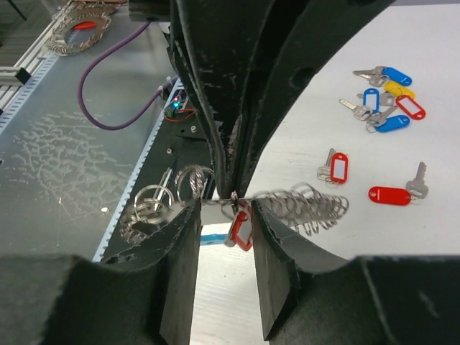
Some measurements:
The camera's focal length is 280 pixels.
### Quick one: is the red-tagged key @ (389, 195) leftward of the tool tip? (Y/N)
N

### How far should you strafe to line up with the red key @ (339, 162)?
right: 0.155 m

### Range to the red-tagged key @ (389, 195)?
0.351 m

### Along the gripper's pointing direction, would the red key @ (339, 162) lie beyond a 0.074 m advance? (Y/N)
Y

